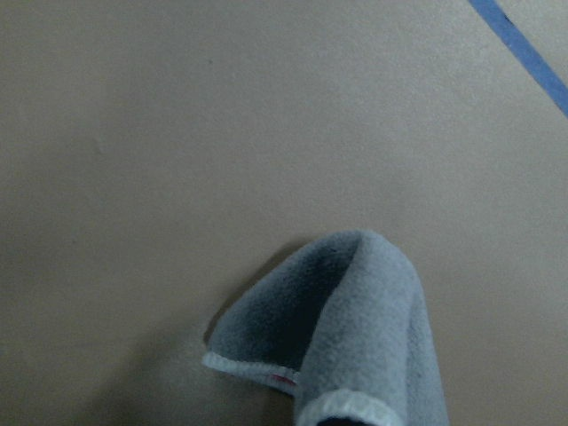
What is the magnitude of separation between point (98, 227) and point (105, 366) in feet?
0.20

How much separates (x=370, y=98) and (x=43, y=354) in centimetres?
18.0

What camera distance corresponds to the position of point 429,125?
0.629 feet

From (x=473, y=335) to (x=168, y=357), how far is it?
0.15 meters

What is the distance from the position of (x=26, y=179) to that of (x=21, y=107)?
0.03 metres

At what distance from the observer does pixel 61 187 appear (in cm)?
16.7

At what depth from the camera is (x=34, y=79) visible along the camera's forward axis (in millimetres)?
160

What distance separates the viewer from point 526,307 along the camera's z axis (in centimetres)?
21.3

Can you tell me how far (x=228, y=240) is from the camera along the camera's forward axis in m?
0.18

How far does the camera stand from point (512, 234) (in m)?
0.21

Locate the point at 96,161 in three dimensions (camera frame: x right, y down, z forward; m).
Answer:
(-0.077, -0.020, 0.168)

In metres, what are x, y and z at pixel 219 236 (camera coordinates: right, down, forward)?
(-0.029, 0.011, 0.181)

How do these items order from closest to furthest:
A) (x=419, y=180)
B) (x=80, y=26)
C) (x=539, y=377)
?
(x=80, y=26)
(x=419, y=180)
(x=539, y=377)

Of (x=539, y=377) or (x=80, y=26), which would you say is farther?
(x=539, y=377)

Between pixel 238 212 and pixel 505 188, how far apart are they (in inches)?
5.19

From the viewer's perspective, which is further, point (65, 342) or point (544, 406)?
point (544, 406)

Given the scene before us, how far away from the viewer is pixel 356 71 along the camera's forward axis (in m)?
0.18

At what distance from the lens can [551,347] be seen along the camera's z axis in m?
0.22

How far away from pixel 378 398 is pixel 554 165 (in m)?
0.17

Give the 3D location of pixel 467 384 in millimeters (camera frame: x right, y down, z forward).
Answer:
(95, 90, 213)

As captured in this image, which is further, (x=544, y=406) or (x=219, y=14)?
(x=544, y=406)

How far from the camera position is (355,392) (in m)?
0.11

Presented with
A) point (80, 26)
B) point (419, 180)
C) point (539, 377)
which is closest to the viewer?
point (80, 26)
